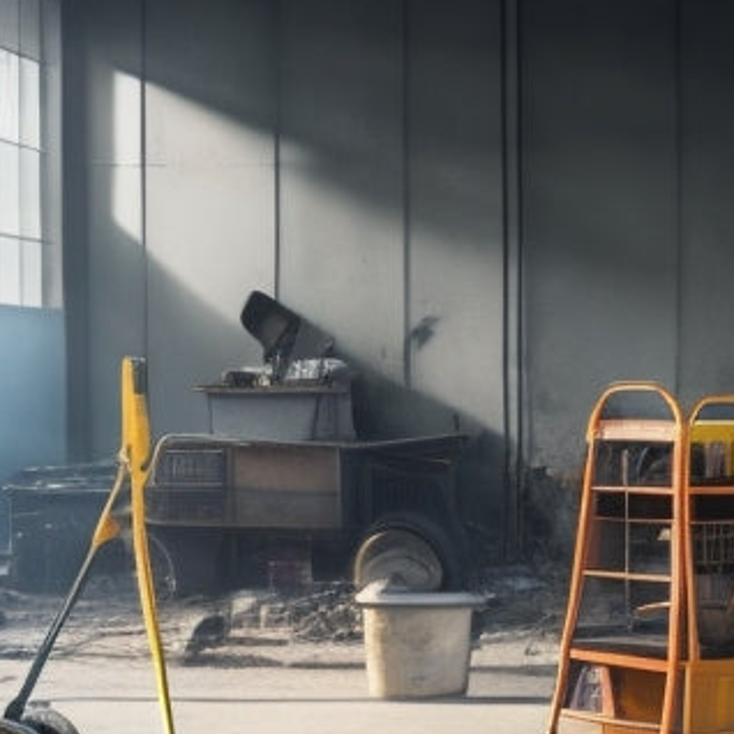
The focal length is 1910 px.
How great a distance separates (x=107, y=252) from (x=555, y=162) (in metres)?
3.99

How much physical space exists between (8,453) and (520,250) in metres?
6.17

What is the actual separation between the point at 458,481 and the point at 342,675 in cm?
598

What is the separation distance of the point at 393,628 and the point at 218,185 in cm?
816

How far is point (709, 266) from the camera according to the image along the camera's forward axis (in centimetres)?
1573

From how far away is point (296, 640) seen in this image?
11397 millimetres

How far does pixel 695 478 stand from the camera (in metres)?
6.79

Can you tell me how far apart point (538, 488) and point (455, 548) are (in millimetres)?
3304

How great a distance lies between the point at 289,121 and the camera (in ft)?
54.2

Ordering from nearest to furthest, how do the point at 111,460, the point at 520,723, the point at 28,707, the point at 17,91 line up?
the point at 28,707
the point at 520,723
the point at 111,460
the point at 17,91

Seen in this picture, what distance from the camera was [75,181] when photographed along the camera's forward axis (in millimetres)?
16923

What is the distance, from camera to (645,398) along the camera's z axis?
15609 millimetres

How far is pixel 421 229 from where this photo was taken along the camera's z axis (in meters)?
16.2

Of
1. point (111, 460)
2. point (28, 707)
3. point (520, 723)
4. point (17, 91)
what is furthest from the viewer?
point (17, 91)

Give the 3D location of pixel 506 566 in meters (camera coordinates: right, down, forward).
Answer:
(1.13, 1.62, 15.45)

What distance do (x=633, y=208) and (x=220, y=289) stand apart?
357 cm

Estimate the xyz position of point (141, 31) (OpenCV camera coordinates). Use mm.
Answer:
(-1980, -2941, 16932)

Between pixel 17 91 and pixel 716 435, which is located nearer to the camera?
pixel 716 435

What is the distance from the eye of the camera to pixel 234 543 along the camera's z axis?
41.7 ft

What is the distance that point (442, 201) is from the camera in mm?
16166

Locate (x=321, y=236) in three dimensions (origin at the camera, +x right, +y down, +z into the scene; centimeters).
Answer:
(-39, -110, 1635)

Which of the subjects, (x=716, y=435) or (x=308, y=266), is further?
(x=308, y=266)

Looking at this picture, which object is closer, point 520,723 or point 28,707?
point 28,707
